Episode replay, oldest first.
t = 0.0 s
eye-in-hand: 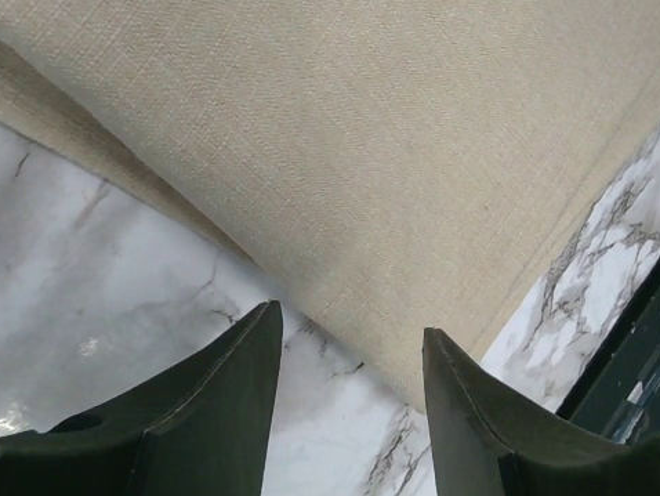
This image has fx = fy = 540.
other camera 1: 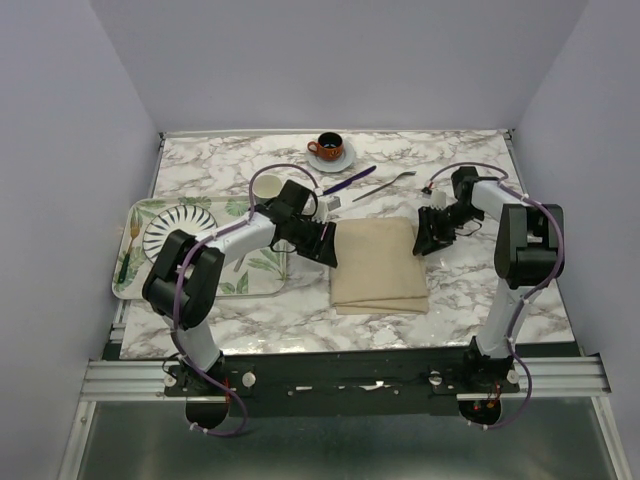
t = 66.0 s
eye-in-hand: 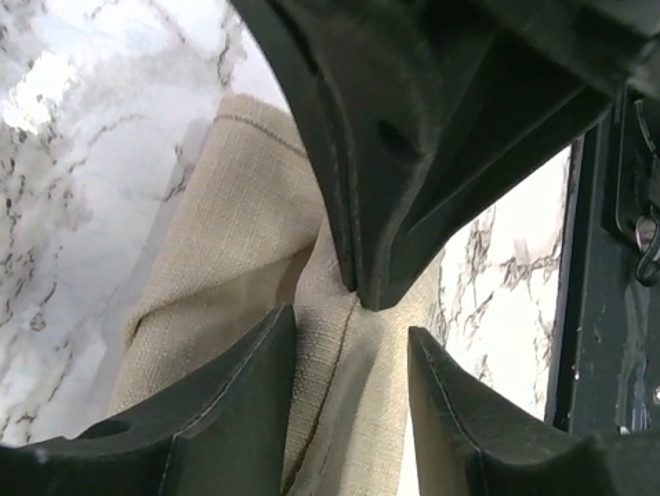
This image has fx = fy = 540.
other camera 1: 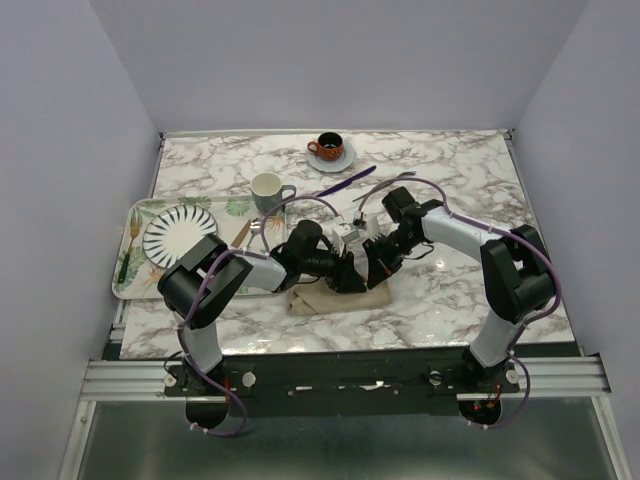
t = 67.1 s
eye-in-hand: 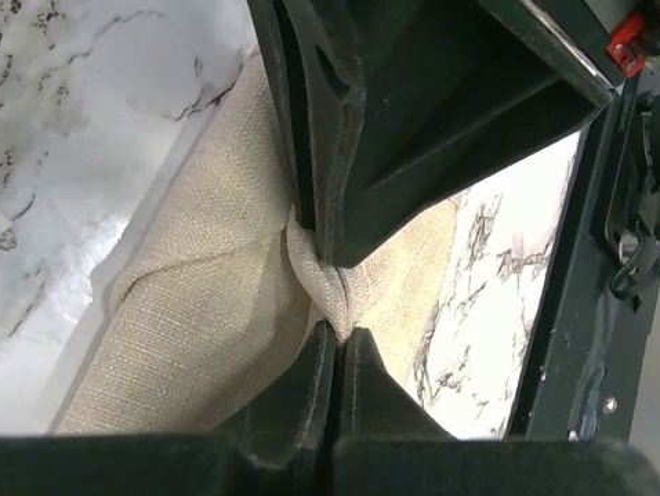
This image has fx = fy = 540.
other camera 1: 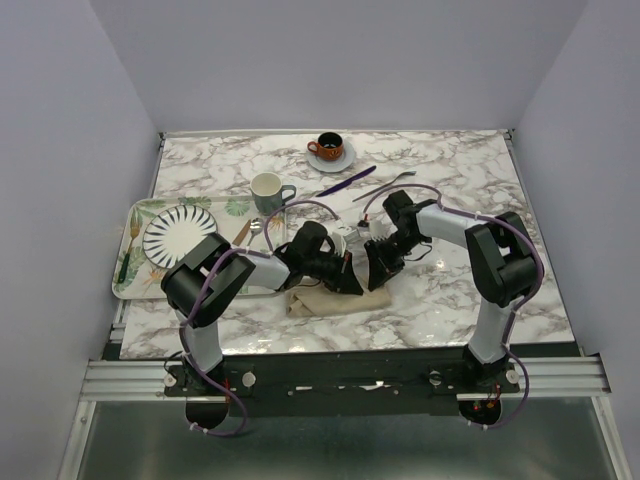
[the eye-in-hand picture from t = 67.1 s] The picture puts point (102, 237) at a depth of 13.5 cm.
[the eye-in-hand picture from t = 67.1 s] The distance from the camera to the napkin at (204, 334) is 14.0 cm.
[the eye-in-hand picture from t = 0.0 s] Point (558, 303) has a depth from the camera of 28.3 cm.
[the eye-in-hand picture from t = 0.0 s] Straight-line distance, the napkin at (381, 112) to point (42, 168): 10.3 cm.
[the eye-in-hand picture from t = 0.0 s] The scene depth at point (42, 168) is 15.2 cm.
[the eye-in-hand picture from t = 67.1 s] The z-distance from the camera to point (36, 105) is 12.7 cm.
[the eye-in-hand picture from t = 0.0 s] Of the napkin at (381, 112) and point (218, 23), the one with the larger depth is the napkin at (381, 112).
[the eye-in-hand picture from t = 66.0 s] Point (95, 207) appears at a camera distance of 16.2 cm.
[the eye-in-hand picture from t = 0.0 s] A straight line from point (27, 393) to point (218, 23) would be 11.9 cm long.
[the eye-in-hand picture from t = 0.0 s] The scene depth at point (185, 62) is 14.7 cm.
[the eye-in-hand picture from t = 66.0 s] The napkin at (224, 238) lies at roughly 15.9 cm from the camera.
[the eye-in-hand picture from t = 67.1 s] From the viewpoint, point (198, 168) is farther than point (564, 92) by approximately 2.8 cm.
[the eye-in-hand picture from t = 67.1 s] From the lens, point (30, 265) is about 12.4 cm away.
